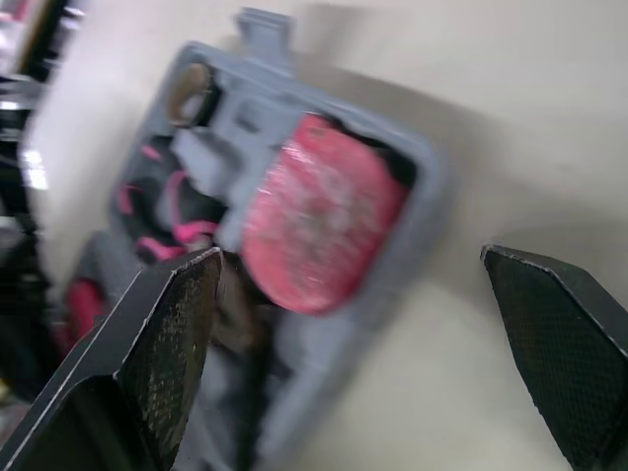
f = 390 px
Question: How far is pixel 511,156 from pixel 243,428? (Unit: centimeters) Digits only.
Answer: 11.4

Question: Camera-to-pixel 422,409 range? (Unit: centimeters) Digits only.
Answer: 9.8

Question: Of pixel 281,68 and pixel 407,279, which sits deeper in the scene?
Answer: pixel 281,68

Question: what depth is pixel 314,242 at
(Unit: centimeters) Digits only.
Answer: 11.5

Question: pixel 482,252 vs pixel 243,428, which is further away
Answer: pixel 243,428

